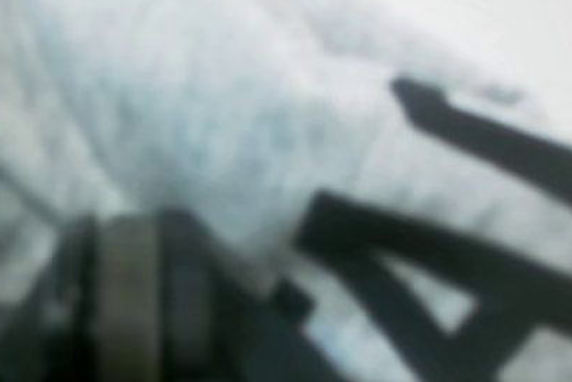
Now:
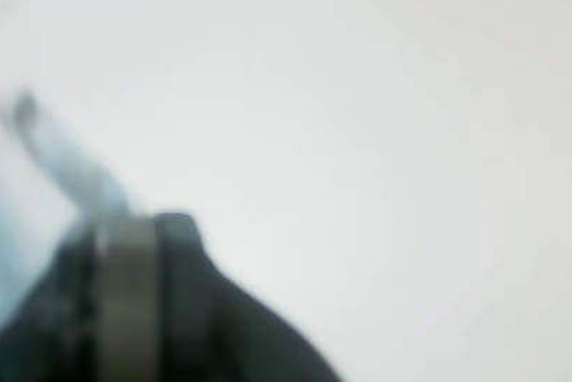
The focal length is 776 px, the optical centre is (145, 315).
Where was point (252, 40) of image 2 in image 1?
out of view
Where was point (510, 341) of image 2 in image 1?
out of view
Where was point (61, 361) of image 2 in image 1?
on the gripper
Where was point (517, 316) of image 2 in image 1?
out of view
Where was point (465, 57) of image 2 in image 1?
out of view
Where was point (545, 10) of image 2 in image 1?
out of view
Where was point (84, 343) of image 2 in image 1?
on the gripper
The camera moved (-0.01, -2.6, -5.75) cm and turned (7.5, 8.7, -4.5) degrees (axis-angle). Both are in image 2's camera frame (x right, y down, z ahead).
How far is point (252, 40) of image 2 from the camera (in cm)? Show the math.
Same point in image 1: out of view, so can't triangulate
Estimated depth ~ 23.0 cm
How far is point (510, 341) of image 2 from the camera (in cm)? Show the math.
Same point in image 1: out of view, so can't triangulate
Estimated depth ~ 19.2 cm
